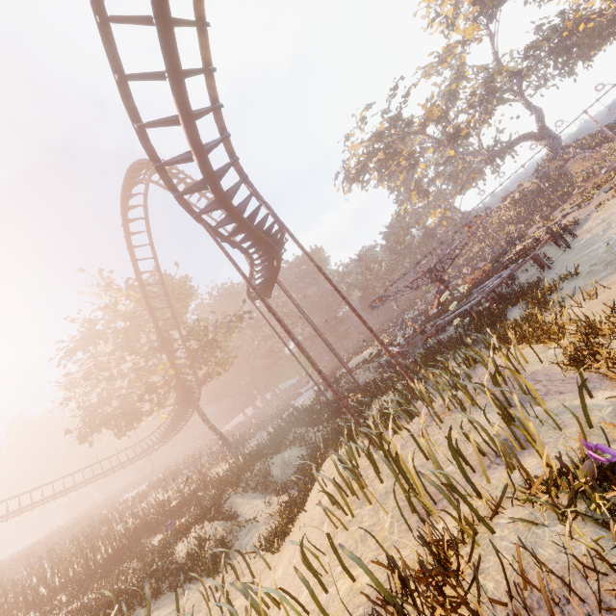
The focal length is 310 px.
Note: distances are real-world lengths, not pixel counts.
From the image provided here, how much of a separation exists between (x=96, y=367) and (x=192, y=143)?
845 inches

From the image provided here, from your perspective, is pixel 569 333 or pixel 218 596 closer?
pixel 569 333

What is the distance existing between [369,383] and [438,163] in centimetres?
5986

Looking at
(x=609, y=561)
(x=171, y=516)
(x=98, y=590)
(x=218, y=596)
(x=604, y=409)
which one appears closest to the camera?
(x=609, y=561)

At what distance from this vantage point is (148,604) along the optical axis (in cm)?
774

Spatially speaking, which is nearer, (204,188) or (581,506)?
(581,506)

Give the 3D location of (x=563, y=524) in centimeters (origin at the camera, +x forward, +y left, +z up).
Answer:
(293, -243, -205)

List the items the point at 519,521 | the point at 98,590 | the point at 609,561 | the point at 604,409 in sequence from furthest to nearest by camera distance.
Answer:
the point at 98,590 > the point at 604,409 > the point at 519,521 > the point at 609,561

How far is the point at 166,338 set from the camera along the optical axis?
23625 millimetres

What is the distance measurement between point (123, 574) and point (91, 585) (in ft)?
8.22

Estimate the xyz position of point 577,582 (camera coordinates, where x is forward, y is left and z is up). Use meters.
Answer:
(2.43, -2.13, -2.17)

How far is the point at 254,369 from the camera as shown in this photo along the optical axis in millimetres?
77188

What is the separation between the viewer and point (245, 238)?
492 inches

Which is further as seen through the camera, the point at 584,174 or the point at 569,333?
the point at 584,174

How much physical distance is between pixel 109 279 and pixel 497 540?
3526cm

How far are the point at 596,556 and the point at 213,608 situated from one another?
913 centimetres

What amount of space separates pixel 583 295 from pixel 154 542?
21129 millimetres

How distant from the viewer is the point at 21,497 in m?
68.7

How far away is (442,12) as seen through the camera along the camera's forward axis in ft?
153

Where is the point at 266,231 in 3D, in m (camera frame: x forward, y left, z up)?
(13.28, 1.81, 3.30)

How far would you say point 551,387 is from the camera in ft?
20.5

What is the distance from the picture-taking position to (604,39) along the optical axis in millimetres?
46781

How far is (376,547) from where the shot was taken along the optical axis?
476cm
